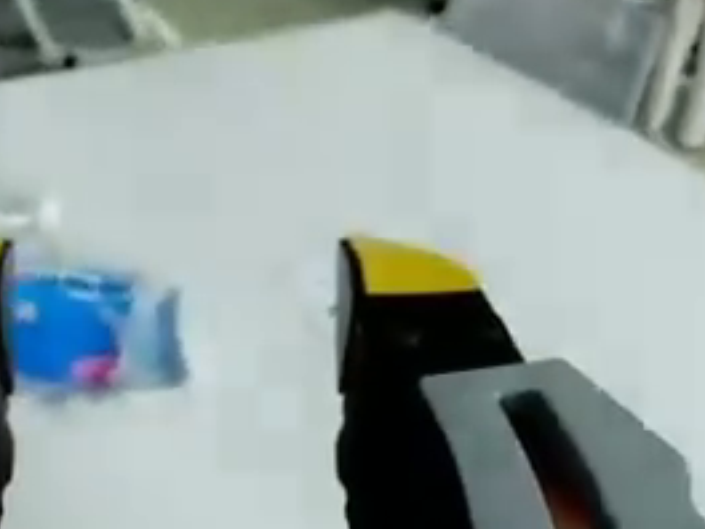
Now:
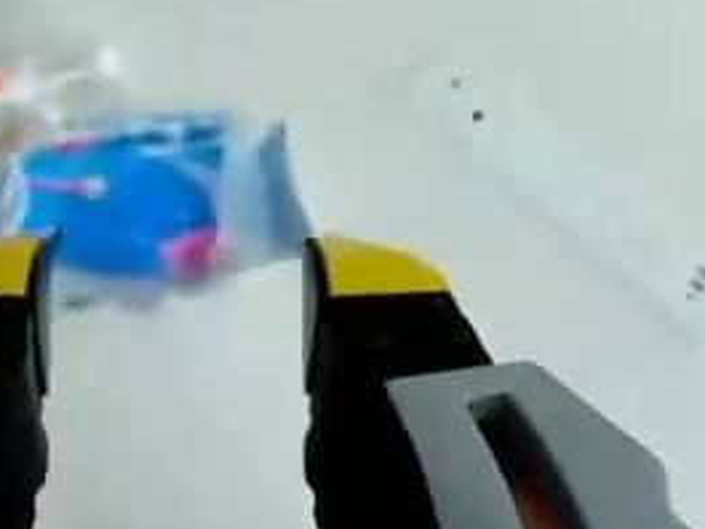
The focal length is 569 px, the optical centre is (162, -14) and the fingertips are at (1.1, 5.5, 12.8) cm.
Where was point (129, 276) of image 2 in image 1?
[47, 380]
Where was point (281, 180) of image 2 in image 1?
[174, 333]
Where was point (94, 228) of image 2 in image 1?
[24, 340]
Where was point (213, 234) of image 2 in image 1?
[115, 361]
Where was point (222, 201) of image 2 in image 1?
[125, 338]
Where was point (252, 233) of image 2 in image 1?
[145, 366]
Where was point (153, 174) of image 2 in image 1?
[73, 311]
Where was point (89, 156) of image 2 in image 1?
[24, 287]
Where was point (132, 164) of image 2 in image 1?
[57, 299]
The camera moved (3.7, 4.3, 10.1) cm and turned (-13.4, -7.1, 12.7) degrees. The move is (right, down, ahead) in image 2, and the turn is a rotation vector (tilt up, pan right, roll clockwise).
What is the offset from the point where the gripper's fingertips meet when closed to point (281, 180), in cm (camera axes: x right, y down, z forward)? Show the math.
In image 1: (174, 333)
Lens distortion: too large to triangulate
Depth by eye ≈ 30.0 cm
Right of the camera ≈ 6.7 cm
Down from the camera ≈ 10.9 cm
From the fingertips = (right, down, depth) - fingertips = (6.7, 10.9, 30.0) - (1.1, 5.5, 12.8) = (5.6, 5.4, 17.2) cm
Between the fingers? no
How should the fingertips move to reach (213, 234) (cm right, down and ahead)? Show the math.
In image 1: (115, 361)
Lens distortion: too large to triangulate
Depth by eye ≈ 28.4 cm
Right of the camera ≈ 2.7 cm
Down from the camera ≈ 13.4 cm
From the fingertips = (right, down, depth) - fingertips = (2.7, 13.4, 28.4) - (1.1, 5.5, 12.8) = (1.6, 7.9, 15.6) cm
Between the fingers? no
